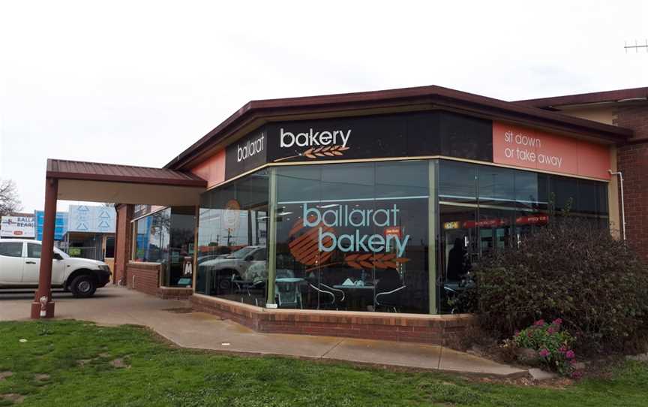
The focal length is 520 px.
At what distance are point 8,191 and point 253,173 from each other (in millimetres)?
64843

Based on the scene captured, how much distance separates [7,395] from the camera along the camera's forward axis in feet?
19.1

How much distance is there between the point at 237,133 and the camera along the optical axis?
37.4ft

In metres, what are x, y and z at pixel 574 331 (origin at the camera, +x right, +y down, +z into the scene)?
(3.87, 1.98, 8.09)

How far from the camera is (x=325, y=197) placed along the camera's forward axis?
9.95 m

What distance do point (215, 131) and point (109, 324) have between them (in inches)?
184

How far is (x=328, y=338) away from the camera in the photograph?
927 cm

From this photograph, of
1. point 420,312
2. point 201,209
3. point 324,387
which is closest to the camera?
point 324,387

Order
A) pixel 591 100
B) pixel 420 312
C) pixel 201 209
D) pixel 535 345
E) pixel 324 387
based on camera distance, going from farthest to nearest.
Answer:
pixel 201 209
pixel 591 100
pixel 420 312
pixel 535 345
pixel 324 387

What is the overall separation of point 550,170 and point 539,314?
4.13 meters

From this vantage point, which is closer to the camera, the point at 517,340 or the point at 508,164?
the point at 517,340

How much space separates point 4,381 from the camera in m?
6.30

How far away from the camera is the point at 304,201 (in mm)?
10055

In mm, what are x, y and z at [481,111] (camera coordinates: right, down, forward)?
(2944, -1713, 9750)

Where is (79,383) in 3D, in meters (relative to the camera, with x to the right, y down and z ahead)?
(-2.93, 2.15, 6.25)

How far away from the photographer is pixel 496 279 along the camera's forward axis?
864 cm

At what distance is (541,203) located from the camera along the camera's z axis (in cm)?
1084

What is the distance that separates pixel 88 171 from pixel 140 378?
6972 mm

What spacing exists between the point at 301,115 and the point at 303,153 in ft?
2.41

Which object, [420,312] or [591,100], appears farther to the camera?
[591,100]

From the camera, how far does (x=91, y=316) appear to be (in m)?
11.8

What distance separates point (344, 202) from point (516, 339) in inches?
150

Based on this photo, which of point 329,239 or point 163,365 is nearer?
point 163,365
